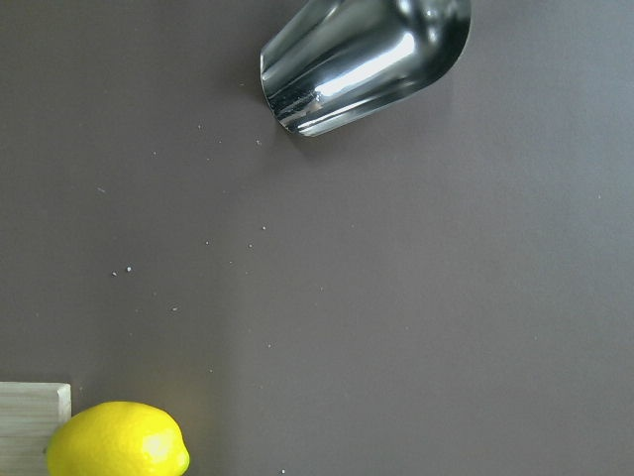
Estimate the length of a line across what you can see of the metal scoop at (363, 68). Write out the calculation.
Real size ≈ 13.1 cm
Edge pixels: (260, 68), (451, 68)
Size in pixels = 451 − 260 = 191 px
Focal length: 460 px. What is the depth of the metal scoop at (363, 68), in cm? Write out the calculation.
Depth = focal length × real size / size in pixels = 460 × 13.1 / 191 = 31.5 cm
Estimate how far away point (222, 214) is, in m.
0.340
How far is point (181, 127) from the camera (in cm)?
33.8
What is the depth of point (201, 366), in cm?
34.1
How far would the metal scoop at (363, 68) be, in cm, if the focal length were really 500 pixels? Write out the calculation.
Depth = focal length × real size / size in pixels = 500 × 13.1 / 191 = 34.3 cm
